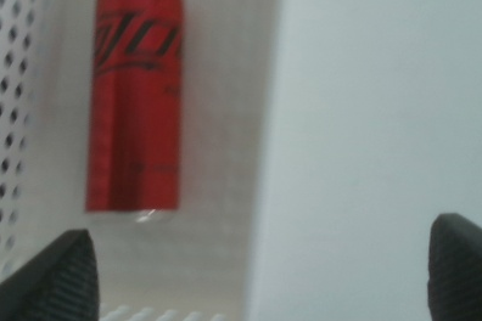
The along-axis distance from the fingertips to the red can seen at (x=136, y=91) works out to 8 inches.
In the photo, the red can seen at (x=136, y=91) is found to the left of the gripper.
